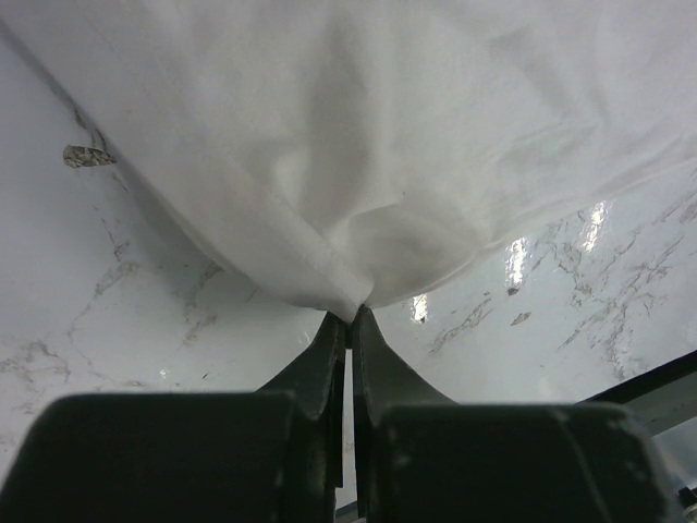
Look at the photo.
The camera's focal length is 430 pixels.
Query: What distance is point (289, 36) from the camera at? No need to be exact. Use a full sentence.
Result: The image puts point (289, 36) at a depth of 10 cm.
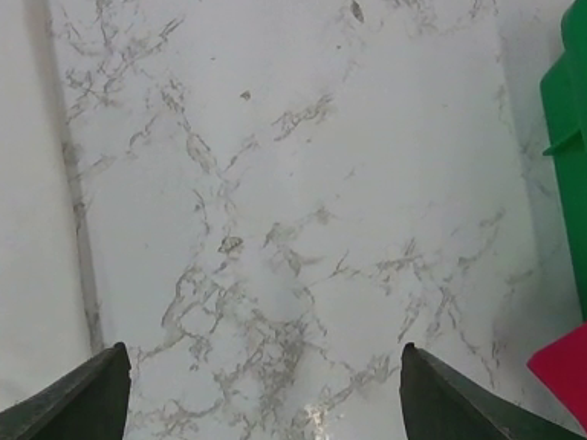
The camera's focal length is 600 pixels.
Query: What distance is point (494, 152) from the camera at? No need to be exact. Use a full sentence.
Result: The image puts point (494, 152) at a depth of 33 cm.
